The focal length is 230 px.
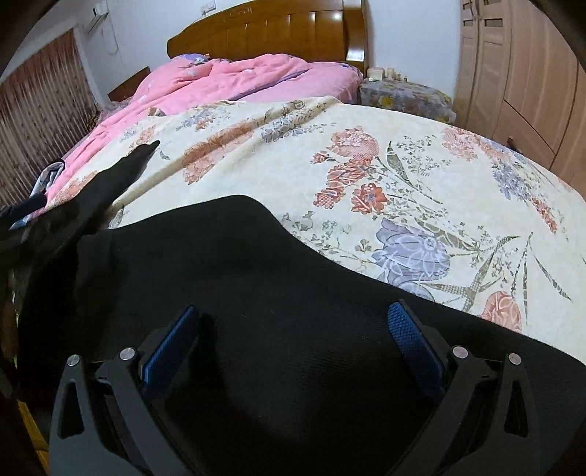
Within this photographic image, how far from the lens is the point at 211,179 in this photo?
7.94 inches

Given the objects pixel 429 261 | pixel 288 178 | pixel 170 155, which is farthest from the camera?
pixel 170 155

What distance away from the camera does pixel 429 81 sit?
1.01 m

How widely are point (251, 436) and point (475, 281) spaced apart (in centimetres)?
14.9

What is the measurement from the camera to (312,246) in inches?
5.55

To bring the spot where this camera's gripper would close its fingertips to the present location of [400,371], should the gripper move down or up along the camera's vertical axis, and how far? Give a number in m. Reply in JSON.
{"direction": "down", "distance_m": 0.022}

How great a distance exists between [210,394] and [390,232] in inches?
5.50

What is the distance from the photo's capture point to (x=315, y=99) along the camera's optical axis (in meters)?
0.27

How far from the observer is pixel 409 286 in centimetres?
11.5

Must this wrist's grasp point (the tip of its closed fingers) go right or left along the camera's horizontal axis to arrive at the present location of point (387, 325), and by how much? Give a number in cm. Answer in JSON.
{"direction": "right", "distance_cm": 4.4}

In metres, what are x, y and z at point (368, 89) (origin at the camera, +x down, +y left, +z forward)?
(-0.830, -0.399, 0.964)

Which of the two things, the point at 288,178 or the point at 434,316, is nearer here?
the point at 434,316

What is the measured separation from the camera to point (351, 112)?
250mm

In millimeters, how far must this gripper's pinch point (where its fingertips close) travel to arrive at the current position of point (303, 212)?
65

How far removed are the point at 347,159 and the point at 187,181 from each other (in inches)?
6.41

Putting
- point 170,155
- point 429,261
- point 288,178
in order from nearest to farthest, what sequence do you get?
1. point 429,261
2. point 288,178
3. point 170,155

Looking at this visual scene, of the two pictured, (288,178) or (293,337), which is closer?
(293,337)

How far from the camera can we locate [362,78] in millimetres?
1021

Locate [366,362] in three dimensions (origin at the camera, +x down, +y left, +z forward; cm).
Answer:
(5.4, -3.2, 8.9)

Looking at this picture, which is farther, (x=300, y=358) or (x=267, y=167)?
(x=267, y=167)

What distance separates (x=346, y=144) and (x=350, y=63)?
52.74 inches

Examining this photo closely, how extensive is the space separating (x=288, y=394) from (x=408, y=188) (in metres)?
0.16

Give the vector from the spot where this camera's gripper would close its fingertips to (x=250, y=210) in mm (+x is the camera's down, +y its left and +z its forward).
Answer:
(-57, 28, 10)

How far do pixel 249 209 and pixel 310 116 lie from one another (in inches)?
7.27

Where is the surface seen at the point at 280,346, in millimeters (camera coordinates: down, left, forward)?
(47, 6, 97)

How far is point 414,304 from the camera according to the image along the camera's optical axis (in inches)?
4.02

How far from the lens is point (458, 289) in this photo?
0.11m
